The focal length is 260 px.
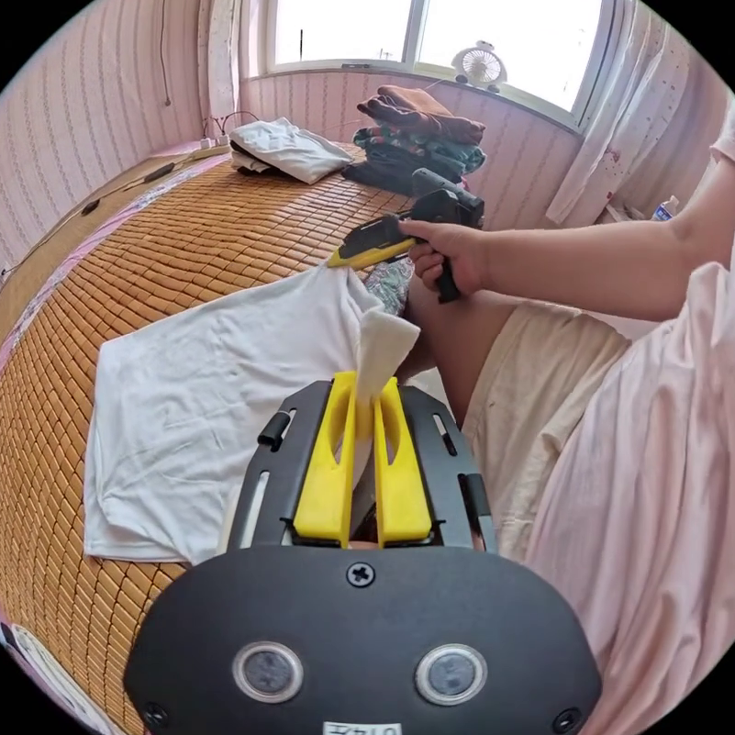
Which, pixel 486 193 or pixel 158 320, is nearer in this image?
pixel 158 320

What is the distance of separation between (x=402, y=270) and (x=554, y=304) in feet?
0.932

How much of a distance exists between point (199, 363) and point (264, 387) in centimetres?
10.7

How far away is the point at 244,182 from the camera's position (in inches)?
24.06

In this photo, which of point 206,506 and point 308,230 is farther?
point 308,230

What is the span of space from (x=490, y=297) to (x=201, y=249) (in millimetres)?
535

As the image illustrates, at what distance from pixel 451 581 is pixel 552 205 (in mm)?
1673

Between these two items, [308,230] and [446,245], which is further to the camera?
[308,230]

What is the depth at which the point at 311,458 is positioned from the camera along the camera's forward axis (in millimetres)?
77

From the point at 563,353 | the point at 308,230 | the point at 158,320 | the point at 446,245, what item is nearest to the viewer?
the point at 563,353

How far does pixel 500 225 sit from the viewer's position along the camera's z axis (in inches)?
53.15

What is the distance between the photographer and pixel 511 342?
0.245 m

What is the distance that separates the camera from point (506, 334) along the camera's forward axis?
252 mm

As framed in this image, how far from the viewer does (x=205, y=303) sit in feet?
1.168

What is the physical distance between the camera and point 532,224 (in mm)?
1212

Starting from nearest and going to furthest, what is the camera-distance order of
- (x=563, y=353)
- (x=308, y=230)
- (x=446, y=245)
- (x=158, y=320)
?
1. (x=563, y=353)
2. (x=446, y=245)
3. (x=158, y=320)
4. (x=308, y=230)

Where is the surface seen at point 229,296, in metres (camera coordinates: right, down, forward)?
(-0.217, -0.111, 0.366)

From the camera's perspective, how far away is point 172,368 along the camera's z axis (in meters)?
0.298

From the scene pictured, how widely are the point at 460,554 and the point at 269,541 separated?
4.6 cm

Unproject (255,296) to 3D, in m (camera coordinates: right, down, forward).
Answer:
(-0.172, -0.108, 0.367)

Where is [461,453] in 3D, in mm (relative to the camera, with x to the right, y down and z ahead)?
(31, 28, 79)

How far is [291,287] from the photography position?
37.7 cm

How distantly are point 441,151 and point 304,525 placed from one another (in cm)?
77.5
